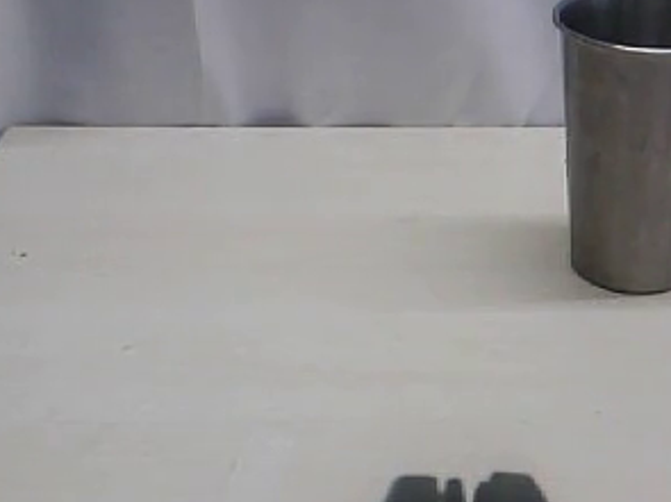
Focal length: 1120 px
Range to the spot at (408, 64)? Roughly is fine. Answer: Roughly 67 cm from the viewpoint.
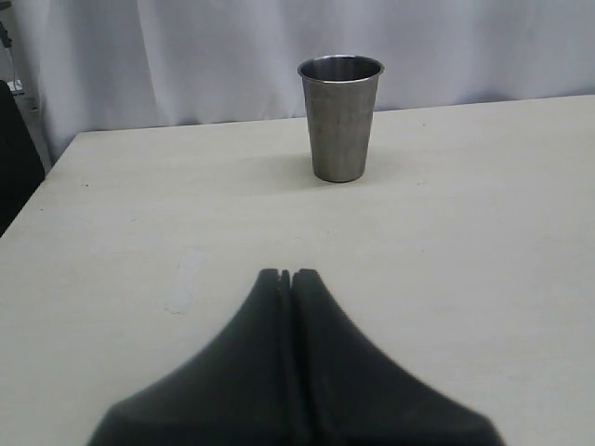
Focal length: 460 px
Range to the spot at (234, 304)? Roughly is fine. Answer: Roughly 37 cm from the viewpoint.
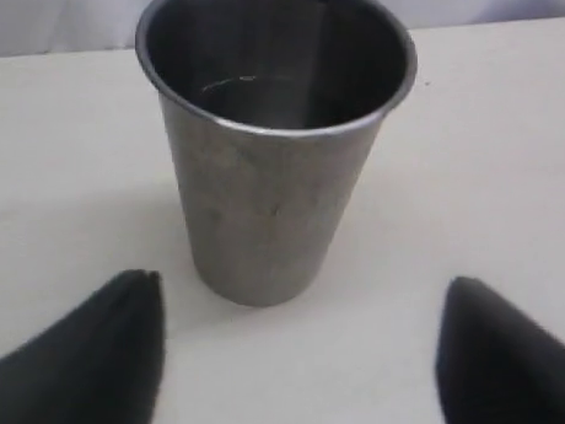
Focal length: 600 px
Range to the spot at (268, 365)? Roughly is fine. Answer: Roughly 26 cm from the viewpoint.
